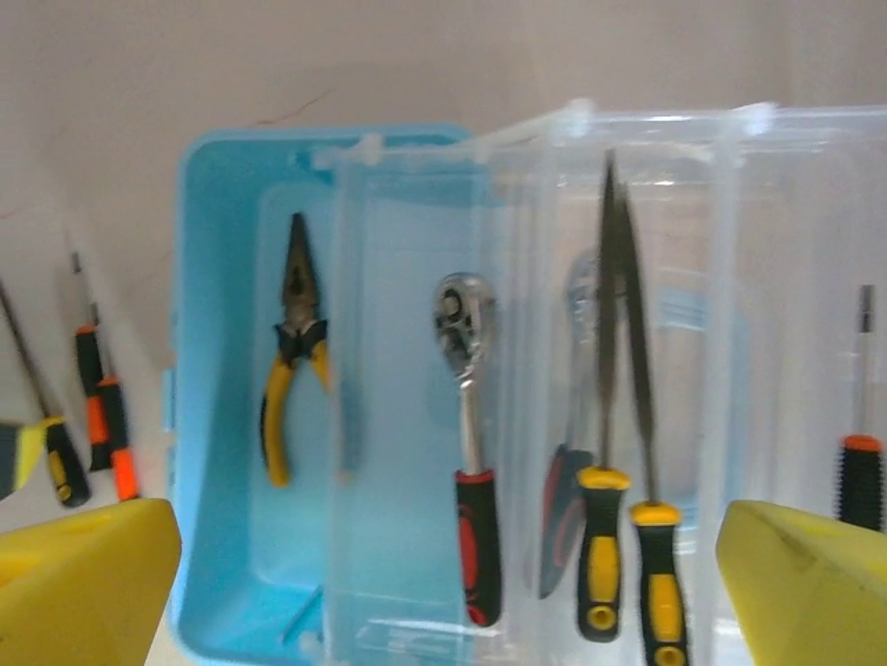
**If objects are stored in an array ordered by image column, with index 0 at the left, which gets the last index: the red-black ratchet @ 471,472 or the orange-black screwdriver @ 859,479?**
the orange-black screwdriver

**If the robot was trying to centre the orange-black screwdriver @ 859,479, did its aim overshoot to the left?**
yes

